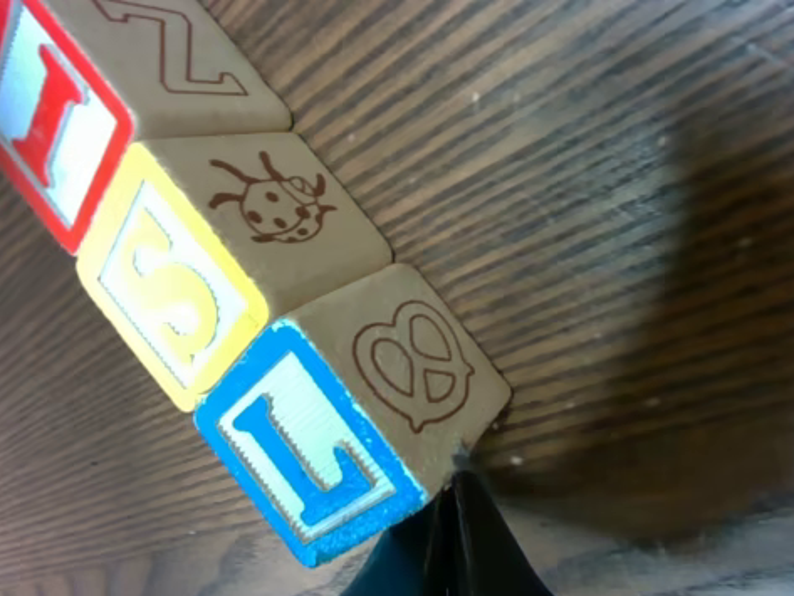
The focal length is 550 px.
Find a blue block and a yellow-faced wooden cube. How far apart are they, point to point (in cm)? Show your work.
Blue block: pixel (299, 444), depth: about 7.3 cm
Yellow-faced wooden cube: pixel (232, 234), depth: about 7.1 cm
Difference in the image plane: about 2.9 cm
Depth difference = 7.3 - 7.1 = 0.2 cm
Straight-line distance = sqrt(difference in the image plane^2 + depth difference^2) = sqrt(2.9^2 + 0.2^2) = 2.9 cm
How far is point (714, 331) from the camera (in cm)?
7.6
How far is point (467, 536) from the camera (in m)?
0.068
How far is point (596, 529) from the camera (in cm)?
9.3
